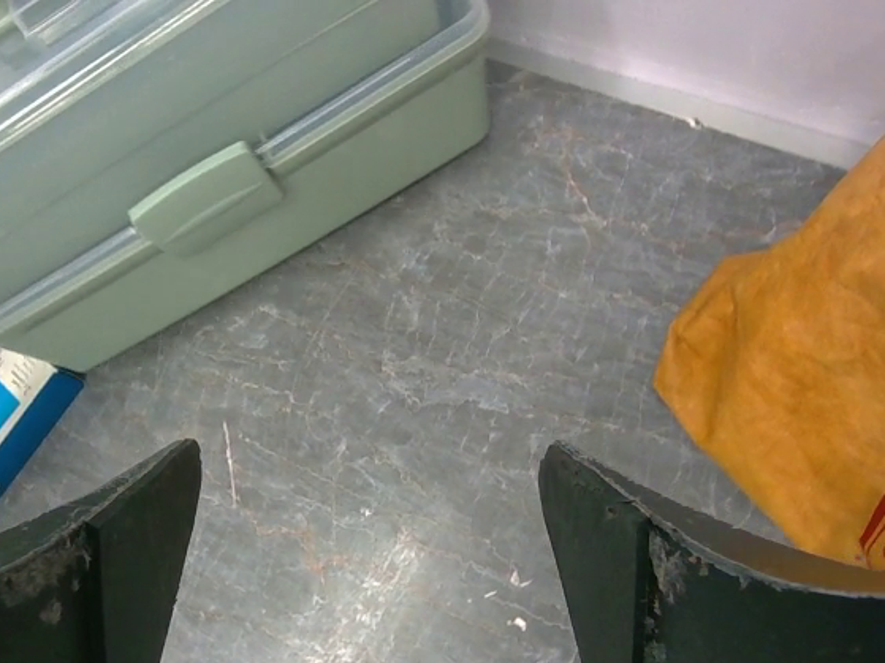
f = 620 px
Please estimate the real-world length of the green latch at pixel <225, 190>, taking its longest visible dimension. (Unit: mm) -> The physical length of the green latch at pixel <225, 190> comes to roughly 92mm.
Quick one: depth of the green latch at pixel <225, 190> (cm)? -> Measured from the camera, the green latch at pixel <225, 190> is 41.2cm away.
